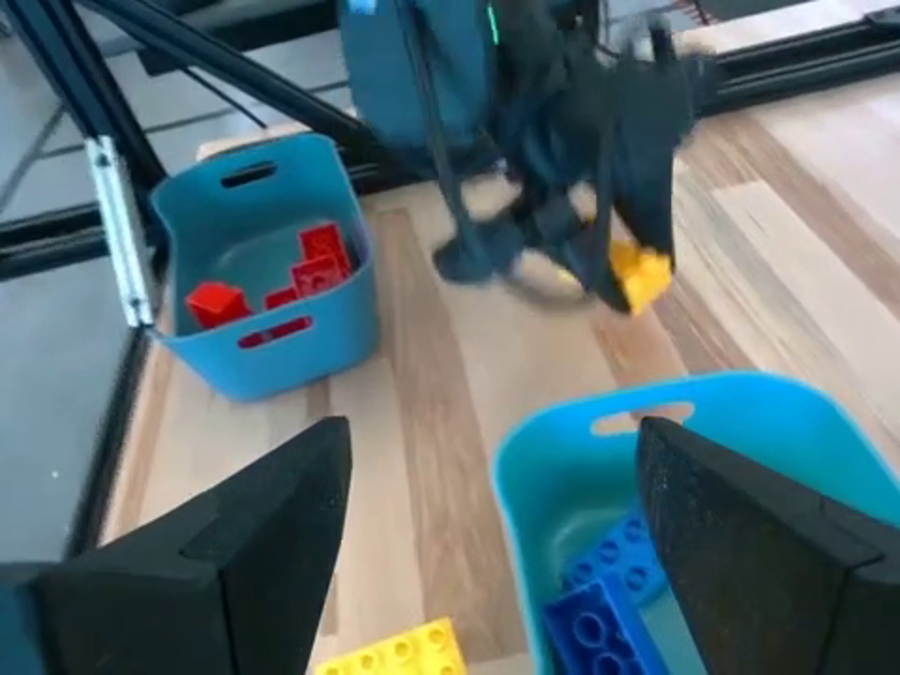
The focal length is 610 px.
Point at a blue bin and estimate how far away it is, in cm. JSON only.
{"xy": [237, 207], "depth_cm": 50.3}
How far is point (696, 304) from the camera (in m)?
0.399
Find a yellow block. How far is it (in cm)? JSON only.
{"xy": [424, 645], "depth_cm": 26.6}
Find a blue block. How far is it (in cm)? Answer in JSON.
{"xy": [621, 555], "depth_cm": 27.5}
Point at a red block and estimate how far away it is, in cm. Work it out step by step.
Position in the image: (216, 300)
Edge pixels: (191, 311), (242, 293)
Span in the image = √((242 - 191)² + (311 - 293)²) = 54 px
Physical span ≈ 3.5 cm
Depth = focal length × physical span / span in the image = 610 × 3.5 / 54 = 39.5 cm
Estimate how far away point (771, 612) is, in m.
0.069
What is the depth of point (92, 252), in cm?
55.0
